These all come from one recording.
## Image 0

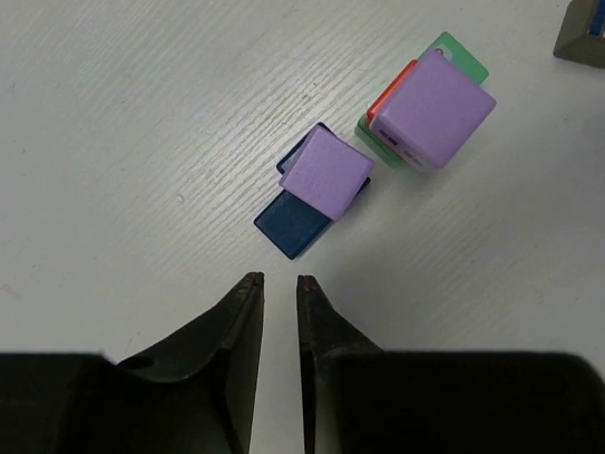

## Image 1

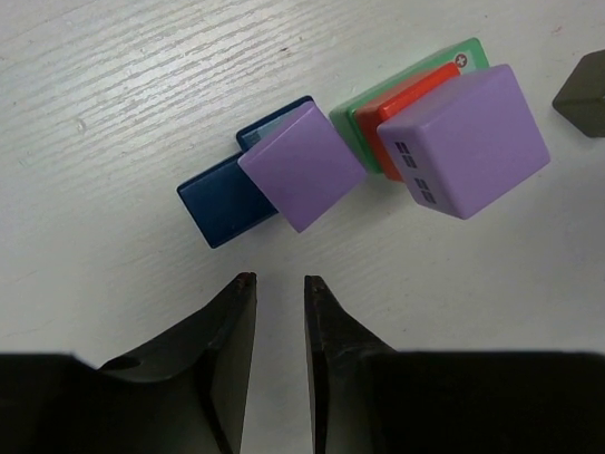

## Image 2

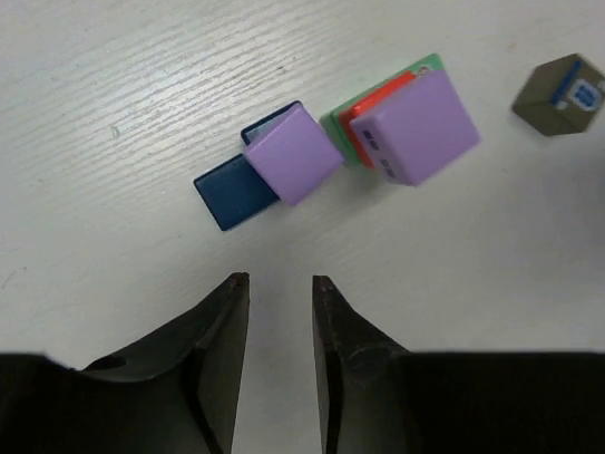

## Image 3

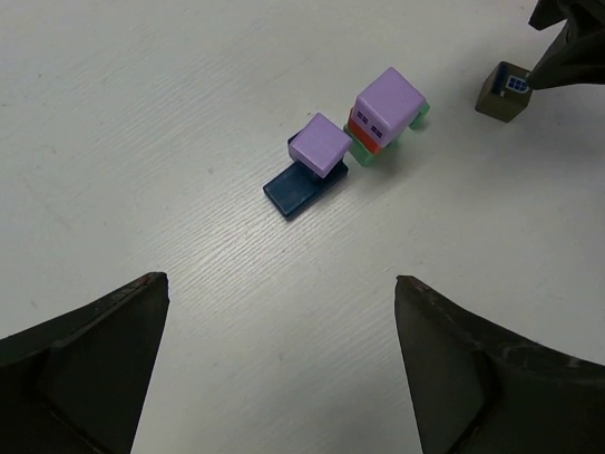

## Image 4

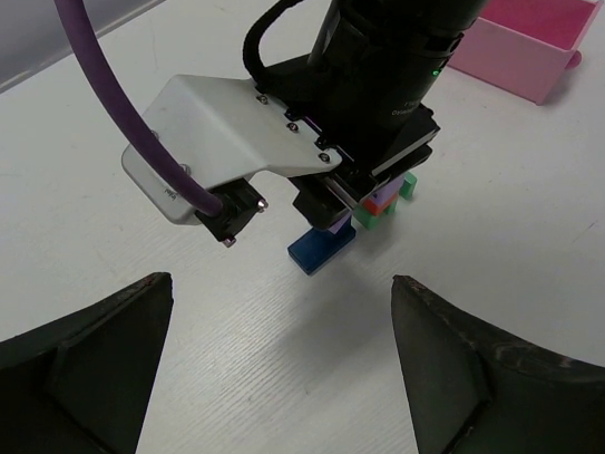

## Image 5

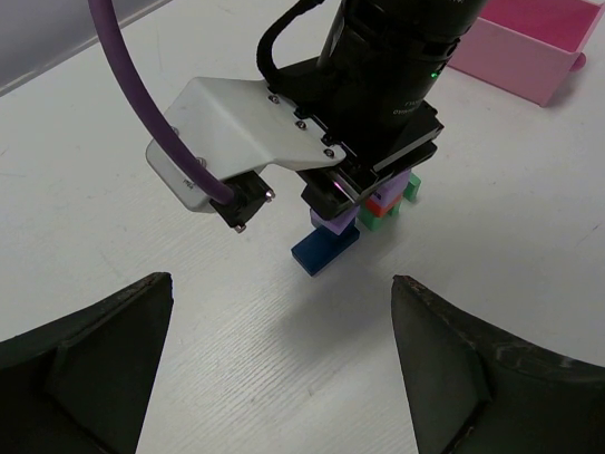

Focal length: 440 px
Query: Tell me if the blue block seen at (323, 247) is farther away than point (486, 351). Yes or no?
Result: yes
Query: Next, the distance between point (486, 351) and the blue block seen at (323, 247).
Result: approx. 32.0 cm
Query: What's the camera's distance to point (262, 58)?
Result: approx. 21.7 cm
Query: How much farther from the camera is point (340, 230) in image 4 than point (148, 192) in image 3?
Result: 6.4 cm
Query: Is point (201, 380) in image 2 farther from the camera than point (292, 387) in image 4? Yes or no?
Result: no
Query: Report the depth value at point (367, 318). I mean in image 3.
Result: approx. 32.2 cm
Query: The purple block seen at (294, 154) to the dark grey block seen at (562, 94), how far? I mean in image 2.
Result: approx. 14.7 cm
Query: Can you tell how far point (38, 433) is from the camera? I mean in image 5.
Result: approx. 7.4 cm
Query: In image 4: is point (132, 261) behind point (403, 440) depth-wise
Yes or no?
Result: yes
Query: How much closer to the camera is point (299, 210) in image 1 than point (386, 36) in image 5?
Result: 4.4 cm
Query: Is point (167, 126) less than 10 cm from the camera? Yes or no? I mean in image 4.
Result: no
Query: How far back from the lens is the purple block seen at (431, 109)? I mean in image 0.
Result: approx. 15.0 cm
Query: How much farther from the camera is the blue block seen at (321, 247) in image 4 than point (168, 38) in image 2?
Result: 18.4 cm
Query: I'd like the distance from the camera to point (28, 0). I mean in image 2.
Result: approx. 20.4 cm
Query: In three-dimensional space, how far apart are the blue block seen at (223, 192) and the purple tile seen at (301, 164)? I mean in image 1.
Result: approx. 5.3 cm
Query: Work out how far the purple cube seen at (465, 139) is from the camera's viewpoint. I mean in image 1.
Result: approx. 11.2 cm
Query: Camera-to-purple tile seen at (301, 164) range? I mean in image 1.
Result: approx. 13.6 cm
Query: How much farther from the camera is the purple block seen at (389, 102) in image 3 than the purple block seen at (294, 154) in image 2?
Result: 8.2 cm
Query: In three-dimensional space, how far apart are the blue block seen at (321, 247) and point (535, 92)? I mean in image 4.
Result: approx. 28.1 cm
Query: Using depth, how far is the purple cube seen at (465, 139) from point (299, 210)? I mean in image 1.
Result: approx. 5.3 cm
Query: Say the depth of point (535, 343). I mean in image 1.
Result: approx. 23.8 cm
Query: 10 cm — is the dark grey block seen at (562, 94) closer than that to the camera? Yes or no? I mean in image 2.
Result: no
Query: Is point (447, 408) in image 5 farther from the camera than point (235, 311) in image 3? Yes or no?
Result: no
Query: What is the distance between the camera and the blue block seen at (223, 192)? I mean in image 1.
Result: approx. 17.8 cm
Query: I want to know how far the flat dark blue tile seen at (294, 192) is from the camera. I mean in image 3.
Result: approx. 32.4 cm
